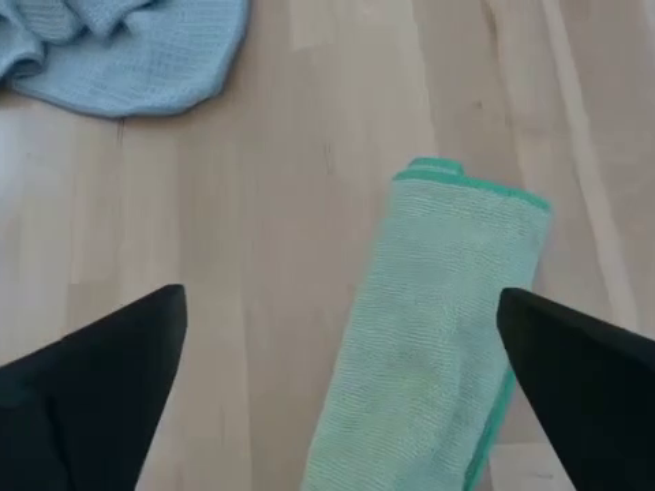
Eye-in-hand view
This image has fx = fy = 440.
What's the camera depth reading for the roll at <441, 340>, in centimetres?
I'd estimate 25.2 cm.
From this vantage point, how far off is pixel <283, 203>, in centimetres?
Estimated at 31.0 cm.
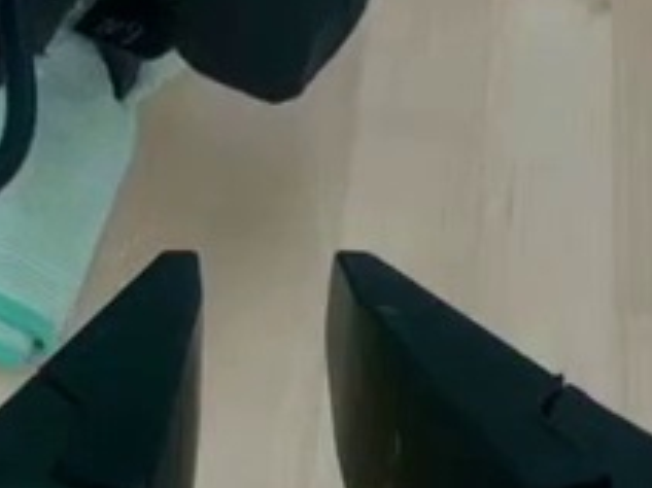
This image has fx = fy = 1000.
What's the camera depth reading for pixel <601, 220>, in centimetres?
I'd estimate 37.5 cm.
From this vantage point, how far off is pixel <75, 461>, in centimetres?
Estimated at 6.3 cm.
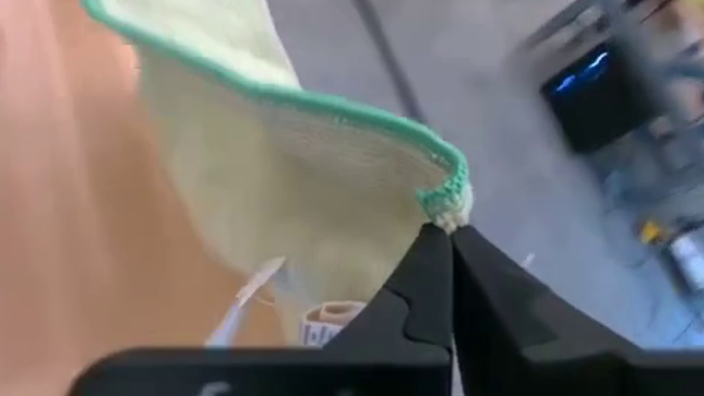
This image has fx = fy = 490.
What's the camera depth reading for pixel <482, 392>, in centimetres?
I'd estimate 7.3 cm.
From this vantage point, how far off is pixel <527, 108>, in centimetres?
Estimated at 250.3 cm.
